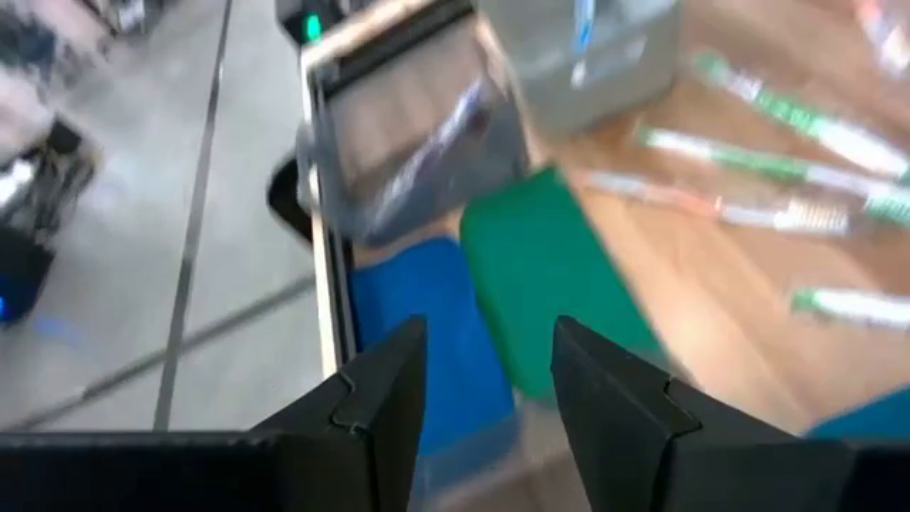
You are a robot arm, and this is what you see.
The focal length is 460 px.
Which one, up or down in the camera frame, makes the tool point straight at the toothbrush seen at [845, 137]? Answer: up
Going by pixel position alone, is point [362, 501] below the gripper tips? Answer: yes
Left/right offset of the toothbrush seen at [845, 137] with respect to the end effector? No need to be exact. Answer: 0.26 m right
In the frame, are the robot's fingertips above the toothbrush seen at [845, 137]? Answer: no
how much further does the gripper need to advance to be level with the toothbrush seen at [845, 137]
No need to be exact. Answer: about 0.23 m
